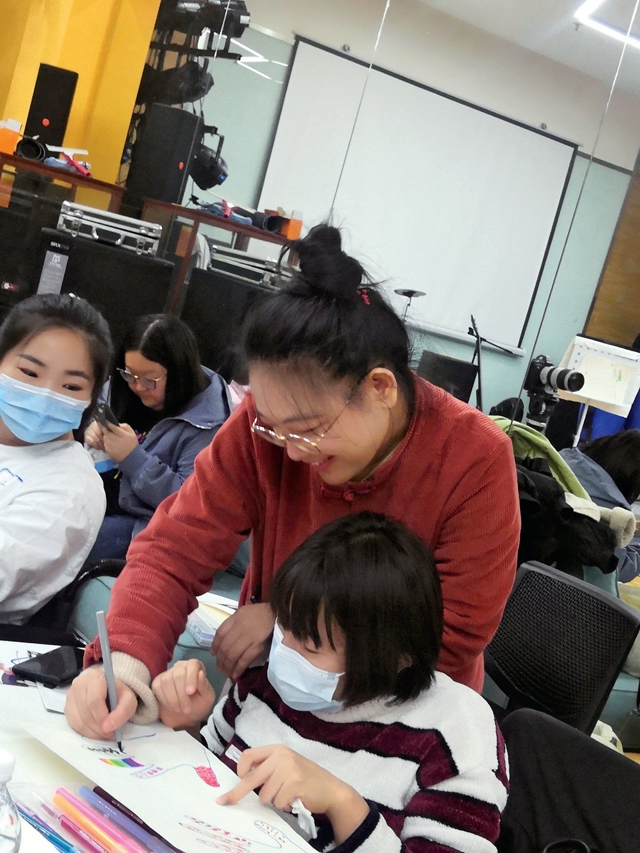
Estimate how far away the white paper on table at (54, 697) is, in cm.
110.8
